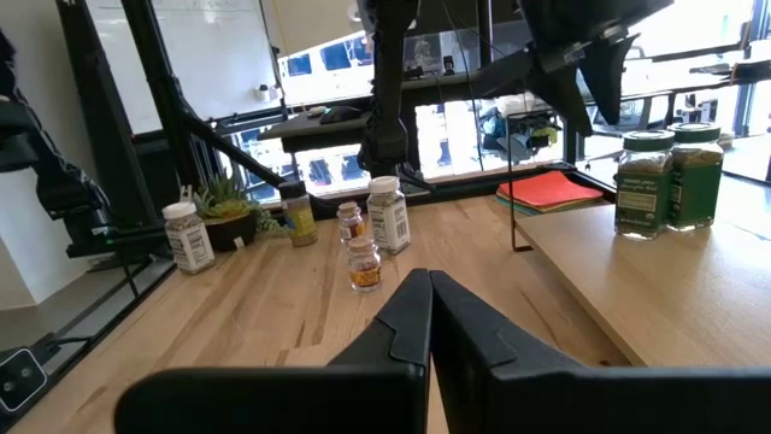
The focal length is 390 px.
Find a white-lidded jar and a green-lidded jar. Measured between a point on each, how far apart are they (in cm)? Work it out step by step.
White-lidded jar: at (186, 228), depth: about 58.4 cm
Green-lidded jar: at (643, 179), depth: about 39.6 cm
Gap across the image: about 56.9 cm
Depth gap = 58.4 - 39.6 = 18.8 cm
Total distance = sqrt(gap across the image^2 + depth gap^2) = sqrt(56.9^2 + 18.8^2) = 59.9 cm
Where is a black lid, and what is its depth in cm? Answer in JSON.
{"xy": [293, 187], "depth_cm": 65.3}
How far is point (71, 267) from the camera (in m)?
2.141
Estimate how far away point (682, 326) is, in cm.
28.6
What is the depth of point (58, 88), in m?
2.098
